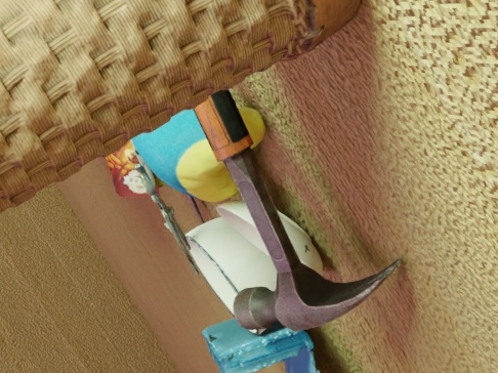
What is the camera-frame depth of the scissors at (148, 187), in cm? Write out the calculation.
Edges: (132, 168), (200, 270)
True size across the line of sight ≈ 10.8 cm
Apparent size = √((200 - 132)² + (270 - 168)²) = 123 px
Focal length ≈ 940 px
Distance from the camera = focal length · true size / apparent size = 940 · 10.8 / 123 = 82.5 cm
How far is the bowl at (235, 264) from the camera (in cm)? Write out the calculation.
Edges: (185, 233), (233, 310)
True size across the line of sight ≈ 8.7 cm
Apparent size = √((233 - 185)² + (310 - 233)²) = 91 px
Distance from the camera = focal length · true size / apparent size = 940 · 8.7 / 91 = 89.9 cm
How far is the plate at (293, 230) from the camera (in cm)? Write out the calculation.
Edges: (217, 206), (322, 270)
True size across the line of sight ≈ 10.3 cm
Apparent size = √((322 - 217)² + (270 - 206)²) = 123 px
Distance from the camera = focal length · true size / apparent size = 940 · 10.3 / 123 = 78.7 cm
